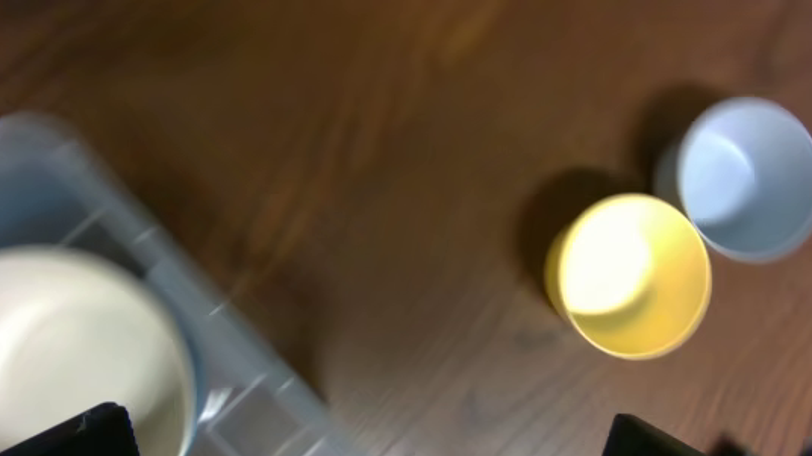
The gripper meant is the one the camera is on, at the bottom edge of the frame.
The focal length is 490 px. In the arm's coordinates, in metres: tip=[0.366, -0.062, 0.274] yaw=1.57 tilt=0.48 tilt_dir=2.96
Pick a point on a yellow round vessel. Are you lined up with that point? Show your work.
Yellow round vessel: at (627, 265)
Spot straight below the gripper: (328, 331)
Error right in the picture: about 0.244 m
Error up in the picture: about 0.053 m
Picture right, in the arm's axes = (cos(yaw), sin(yaw)) = (cos(1.57), sin(1.57)) = (0.001, 1.000)
Picture up, in the arm's axes = (-sin(yaw), cos(yaw)) = (-1.000, 0.001)
Move = error right * picture right + error up * picture up = 0.244 * (0.001, 1.000) + 0.053 * (-1.000, 0.001) = (-0.053, 0.244) m
Target = tip + move = (0.366, -0.062) + (-0.053, 0.244) = (0.313, 0.182) m
Length of the move = sqrt((-0.053)^2 + 0.244^2) = 0.250 m
Lined up (within 0.02 m)? 0.250 >= 0.02, so no
